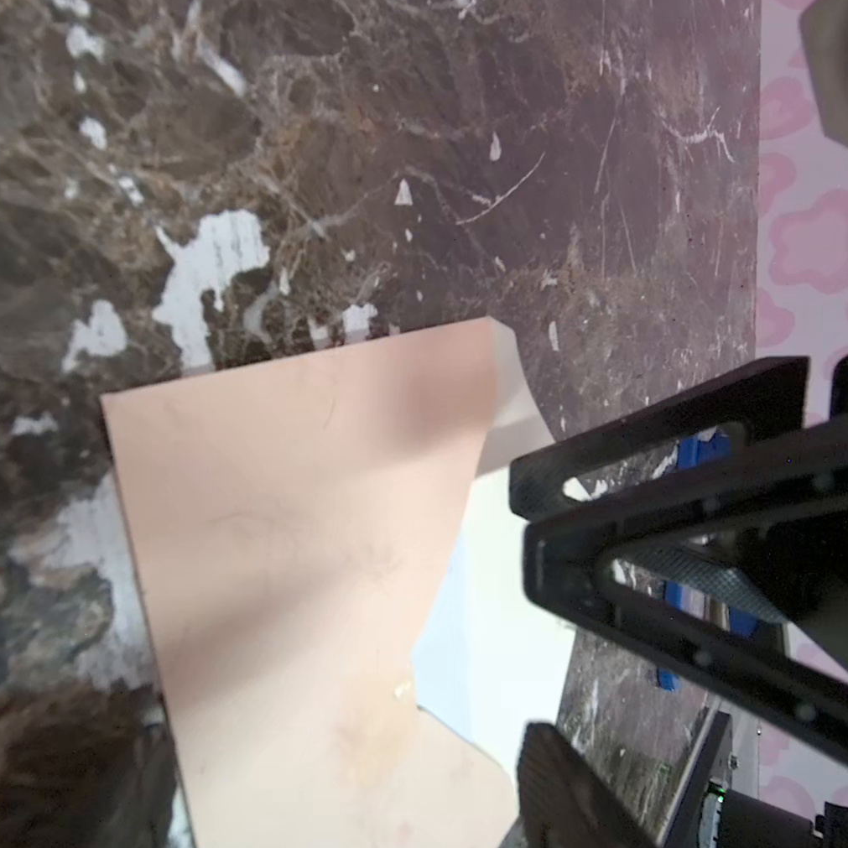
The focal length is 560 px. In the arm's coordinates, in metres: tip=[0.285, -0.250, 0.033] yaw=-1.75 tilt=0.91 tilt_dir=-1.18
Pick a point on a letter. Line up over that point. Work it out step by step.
Letter: pixel (504, 626)
Spot straight below the gripper: (244, 704)
Gap right in the picture ≈ 0.103 m
Gap up in the picture ≈ -0.011 m (measured in the arm's xy plane; from this camera angle, the point appears above the landing spot)
Picture right, in the arm's axes = (cos(yaw), sin(yaw)) = (cos(-1.75), sin(-1.75)) = (-0.178, -0.984)
Picture up, in the arm's axes = (-sin(yaw), cos(yaw)) = (0.984, -0.178)
Move = gap right × picture right + gap up × picture up = 0.103 × (-0.178, -0.984) + (-0.011) × (0.984, -0.178) = (-0.029, -0.099) m
Goal = tip + move = (0.285, -0.250) + (-0.029, -0.099) = (0.256, -0.349) m
Distance to move = √((-0.029)² + (-0.099)²) = 0.103 m
Lined up to begin with (within 0.02 m)? 0.103 ≥ 0.02, so no
